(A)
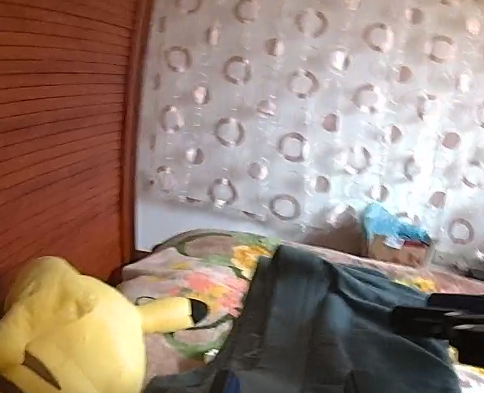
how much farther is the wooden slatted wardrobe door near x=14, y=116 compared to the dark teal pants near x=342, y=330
Just about 370 millimetres.
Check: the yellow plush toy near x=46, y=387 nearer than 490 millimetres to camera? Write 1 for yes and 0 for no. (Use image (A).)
1
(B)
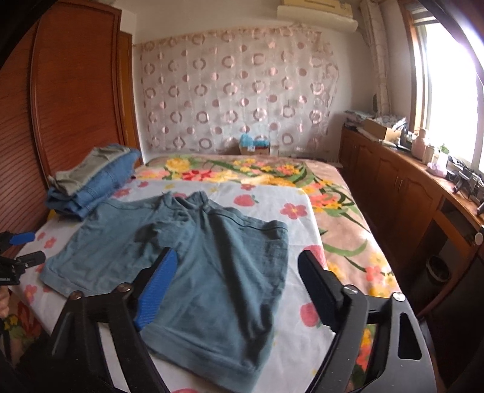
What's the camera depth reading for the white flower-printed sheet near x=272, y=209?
Around 375 millimetres.
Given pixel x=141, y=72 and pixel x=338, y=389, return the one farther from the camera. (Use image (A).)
Pixel x=141, y=72, by depth.
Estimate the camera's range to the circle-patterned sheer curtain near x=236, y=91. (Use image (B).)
It's about 1765 millimetres away.
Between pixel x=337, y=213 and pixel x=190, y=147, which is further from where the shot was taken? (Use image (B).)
Looks like pixel x=190, y=147.
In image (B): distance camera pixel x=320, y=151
The depth is 1949 millimetres.
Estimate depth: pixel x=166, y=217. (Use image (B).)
I'd estimate 345 millimetres.
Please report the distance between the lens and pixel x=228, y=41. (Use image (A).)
Roughly 1853 millimetres.
